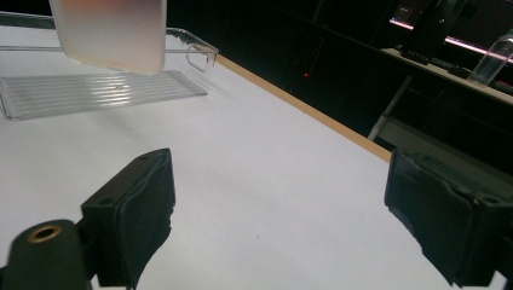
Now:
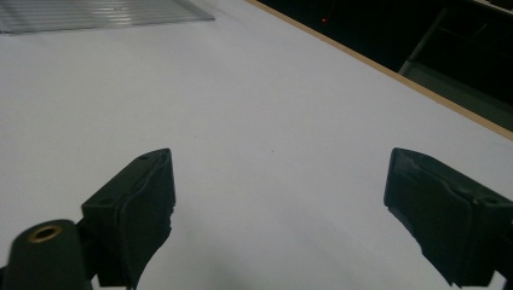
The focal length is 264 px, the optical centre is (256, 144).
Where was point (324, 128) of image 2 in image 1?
[306, 208]
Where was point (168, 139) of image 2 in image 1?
hidden
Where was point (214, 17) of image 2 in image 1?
[207, 92]
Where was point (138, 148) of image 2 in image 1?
hidden
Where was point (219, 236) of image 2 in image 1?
out of view
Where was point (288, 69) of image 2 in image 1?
[273, 145]
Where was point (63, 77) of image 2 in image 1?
[67, 164]
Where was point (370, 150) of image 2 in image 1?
[347, 230]
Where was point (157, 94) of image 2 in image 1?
hidden
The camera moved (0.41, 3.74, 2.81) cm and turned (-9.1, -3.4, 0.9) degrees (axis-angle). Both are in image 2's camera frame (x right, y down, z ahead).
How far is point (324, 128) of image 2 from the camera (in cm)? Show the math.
In image 1: (306, 208)
Lens distortion: small
With the camera's turn undone = (306, 208) rotated by (9.1, 3.4, -0.9) degrees = (322, 165)
Parallax in y = 165 - 128 = 37 px
Pixels from centre = 165 - 144 = 21 px
Depth = (focal length · move down - pixels from centre · move ahead) / parallax = (264 · 3.74 - 21 · 2.81) / 37 = (987.36 - 59.01) / 37 = 928.35 / 37 = 25.1 cm
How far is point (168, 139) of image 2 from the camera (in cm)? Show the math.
In image 1: hidden, so can't triangulate
Estimated depth ≈ 19.2 cm
